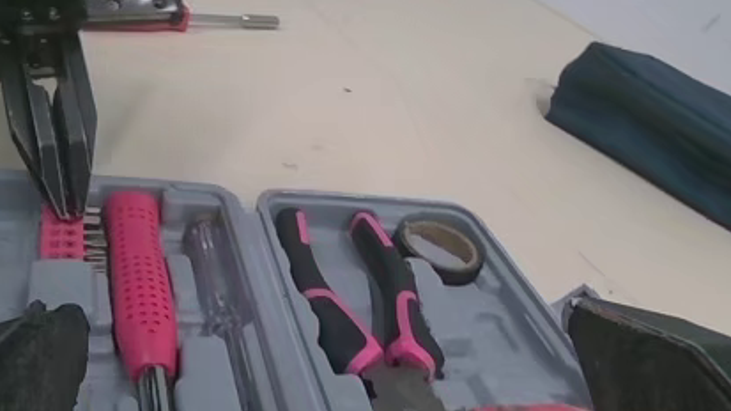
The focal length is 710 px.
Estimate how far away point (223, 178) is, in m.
0.37
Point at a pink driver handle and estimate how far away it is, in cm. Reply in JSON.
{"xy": [146, 328], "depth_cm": 24.1}
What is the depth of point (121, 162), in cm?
35.8
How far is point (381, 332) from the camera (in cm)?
28.5
